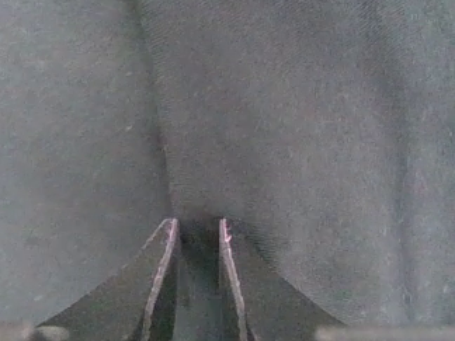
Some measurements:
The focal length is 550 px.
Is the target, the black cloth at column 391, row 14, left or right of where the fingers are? right
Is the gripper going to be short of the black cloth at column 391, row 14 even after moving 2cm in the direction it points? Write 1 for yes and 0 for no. 1
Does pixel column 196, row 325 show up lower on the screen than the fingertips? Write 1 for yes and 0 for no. 1
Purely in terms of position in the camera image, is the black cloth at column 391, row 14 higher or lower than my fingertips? higher
